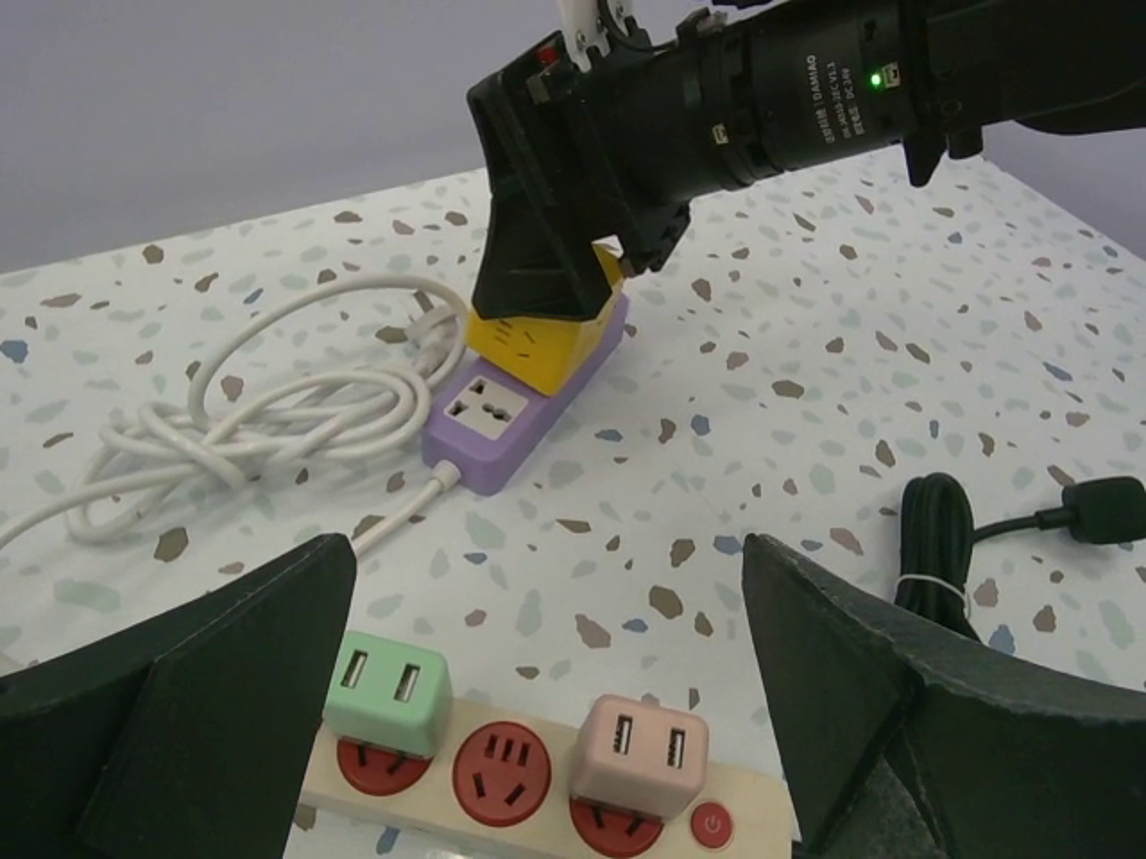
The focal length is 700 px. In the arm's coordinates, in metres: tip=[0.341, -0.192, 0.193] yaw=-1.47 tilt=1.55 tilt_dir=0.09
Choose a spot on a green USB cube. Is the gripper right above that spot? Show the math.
Green USB cube: pixel (389, 695)
Where the gripper would land: (523, 756)
Gap right in the image ≈ -0.045 m
Gap up in the image ≈ 0.004 m
Image right, in the arm's axes = (cos(yaw), sin(yaw)) = (cos(-1.47), sin(-1.47)) = (0.101, -0.995)
Image up, in the arm's axes = (-sin(yaw), cos(yaw)) = (0.995, 0.101)
Move = gap right · image right + gap up · image up = -0.045 · (0.101, -0.995) + 0.004 · (0.995, 0.101) = (-0.001, 0.045) m
New position = tip + move = (0.341, -0.192) + (-0.001, 0.045) = (0.340, -0.147) m
Distance to move = √((-0.001)² + 0.045²) = 0.045 m
Lined up (within 0.02 m)? 0.045 ≥ 0.02, so no
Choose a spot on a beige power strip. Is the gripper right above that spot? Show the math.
Beige power strip: pixel (538, 786)
Where the gripper would land: (523, 756)
Gap right in the image ≈ 0.006 m
Gap up in the image ≈ -0.011 m
Image right, in the arm's axes = (cos(yaw), sin(yaw)) = (cos(-1.47), sin(-1.47)) = (0.101, -0.995)
Image up, in the arm's axes = (-sin(yaw), cos(yaw)) = (0.995, 0.101)
Move = gap right · image right + gap up · image up = 0.006 · (0.101, -0.995) + (-0.011) · (0.995, 0.101) = (-0.010, -0.007) m
New position = tip + move = (0.341, -0.192) + (-0.010, -0.007) = (0.331, -0.199) m
Distance to move = √((-0.010)² + (-0.007)²) = 0.012 m
Lined up (within 0.02 m)? 0.012 < 0.02, so yes
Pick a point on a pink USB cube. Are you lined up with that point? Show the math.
Pink USB cube: pixel (645, 761)
Where the gripper would land: (523, 756)
Gap right in the image ≈ 0.038 m
Gap up in the image ≈ -0.014 m
Image right, in the arm's axes = (cos(yaw), sin(yaw)) = (cos(-1.47), sin(-1.47)) = (0.101, -0.995)
Image up, in the arm's axes = (-sin(yaw), cos(yaw)) = (0.995, 0.101)
Move = gap right · image right + gap up · image up = 0.038 · (0.101, -0.995) + (-0.014) · (0.995, 0.101) = (-0.010, -0.039) m
New position = tip + move = (0.341, -0.192) + (-0.010, -0.039) = (0.331, -0.231) m
Distance to move = √((-0.010)² + (-0.039)²) = 0.040 m
Lined up (within 0.02 m)? 0.040 ≥ 0.02, so no
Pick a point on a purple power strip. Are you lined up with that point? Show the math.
Purple power strip: pixel (520, 398)
Where the gripper would land: (523, 756)
Gap right in the image ≈ -0.010 m
Gap up in the image ≈ 0.180 m
Image right, in the arm's axes = (cos(yaw), sin(yaw)) = (cos(-1.47), sin(-1.47)) = (0.101, -0.995)
Image up, in the arm's axes = (-sin(yaw), cos(yaw)) = (0.995, 0.101)
Move = gap right · image right + gap up · image up = -0.010 · (0.101, -0.995) + 0.180 · (0.995, 0.101) = (0.178, 0.028) m
New position = tip + move = (0.341, -0.192) + (0.178, 0.028) = (0.519, -0.164) m
Distance to move = √(0.178² + 0.028²) = 0.180 m
Lined up (within 0.02 m)? 0.180 ≥ 0.02, so no
